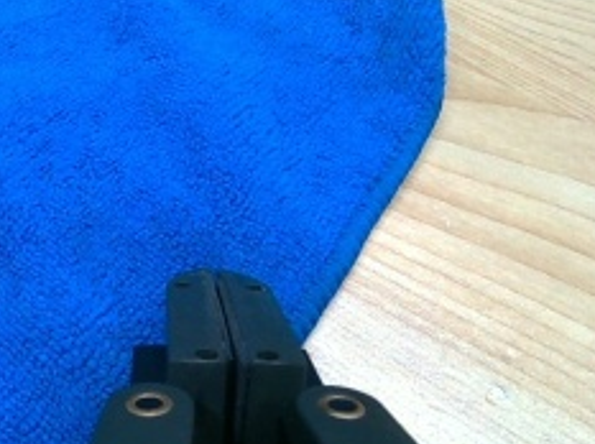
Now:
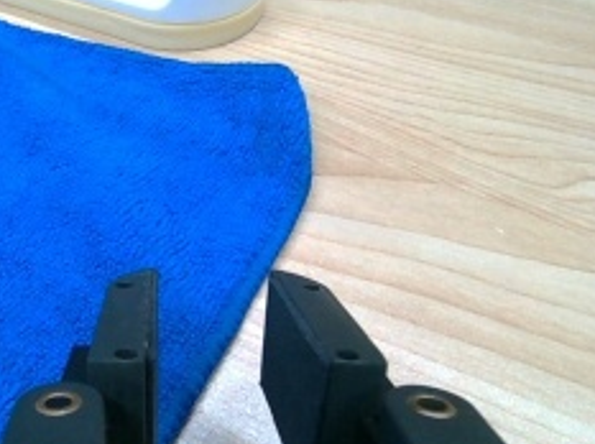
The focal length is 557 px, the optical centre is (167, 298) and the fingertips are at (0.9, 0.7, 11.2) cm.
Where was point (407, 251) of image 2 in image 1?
[545, 194]
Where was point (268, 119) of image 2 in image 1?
[397, 25]
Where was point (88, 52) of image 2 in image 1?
out of view
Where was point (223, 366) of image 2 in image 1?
[338, 301]
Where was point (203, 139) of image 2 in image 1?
[316, 43]
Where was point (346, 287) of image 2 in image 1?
[474, 227]
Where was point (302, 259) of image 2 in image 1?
[425, 191]
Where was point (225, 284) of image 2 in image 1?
[343, 210]
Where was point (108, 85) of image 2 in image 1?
out of view
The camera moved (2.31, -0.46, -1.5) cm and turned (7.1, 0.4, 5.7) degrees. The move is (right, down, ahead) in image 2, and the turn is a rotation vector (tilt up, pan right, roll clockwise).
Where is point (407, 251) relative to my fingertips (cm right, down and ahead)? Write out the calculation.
In image 1: (545, 194)
Lens distortion: small
With the camera's turn undone = (545, 194) rotated by (-7.1, -0.4, -5.7) degrees = (524, 229)
Shift in x = 524 - 407 = 117 px
Pixels from centre = 524 - 167 = 357 px
Depth = (focal length * move right - pixels from centre * move ahead) / shift = (557 * 2.31 - 357 * (-1.5)) / 117 = (1286.67 - (-535.5)) / 117 = 1822.17 / 117 = 15.6 cm
Right of the camera = (x - centre x) * depth / focal length = (407 - 167) * 15.6 / 557 = 6.7 cm
Down from the camera = (y - centre y) * depth / focal length = (251 - 298) * 15.6 / 557 = -1.3 cm
Offset = (right, down, depth) - fingertips = (6.7, -1.3, 15.6) - (0.9, 0.7, 11.2) = (5.8, -2.0, 4.4) cm
Would closing now pinch that exact spot? no
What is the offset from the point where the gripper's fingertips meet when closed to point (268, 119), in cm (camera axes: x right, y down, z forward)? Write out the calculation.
In image 1: (397, 25)
Lens distortion: small
With the camera's turn undone = (397, 25) rotated by (-7.1, -0.4, -5.7) degrees = (357, 87)
Shift in x = 357 - 268 = 89 px
Pixels from centre = 357 - 167 = 190 px
Depth = (focal length * move right - pixels from centre * move ahead) / shift = (557 * 2.31 - 190 * (-1.5)) / 89 = (1286.67 - (-285)) / 89 = 1571.67 / 89 = 17.7 cm
Right of the camera = (x - centre x) * depth / focal length = (268 - 167) * 17.7 / 557 = 3.2 cm
Down from the camera = (y - centre y) * depth / focal length = (119 - 298) * 17.7 / 557 = -5.7 cm
Offset = (right, down, depth) - fingertips = (3.2, -5.7, 17.7) - (0.9, 0.7, 11.2) = (2.3, -6.4, 6.5) cm
Would closing now pinch that exact spot? no
